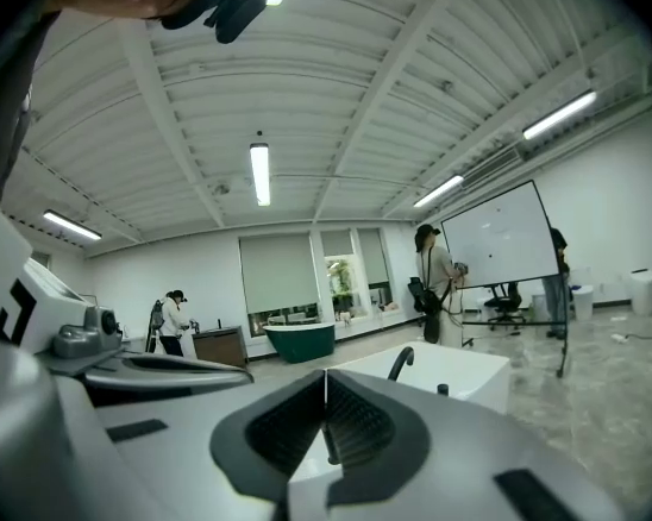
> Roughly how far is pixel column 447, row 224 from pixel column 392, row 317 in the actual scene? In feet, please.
8.7 ft.
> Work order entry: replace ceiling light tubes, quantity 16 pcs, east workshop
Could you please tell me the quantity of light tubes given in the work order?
16 pcs
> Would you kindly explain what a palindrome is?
A palindrome is a word or phrase that reads the same forwards and backwards, such as "level".
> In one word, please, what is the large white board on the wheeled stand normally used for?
Writing
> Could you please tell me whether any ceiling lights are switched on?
Yes, several are on.
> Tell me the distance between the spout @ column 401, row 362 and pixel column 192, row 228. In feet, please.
13.2 ft.
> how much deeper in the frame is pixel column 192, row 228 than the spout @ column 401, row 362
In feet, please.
8.8 ft.
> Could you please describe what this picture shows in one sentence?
A wide-angle view over a gripper shows a bright white room with bathtubs, a whiteboard on a stand and a few people standing around.
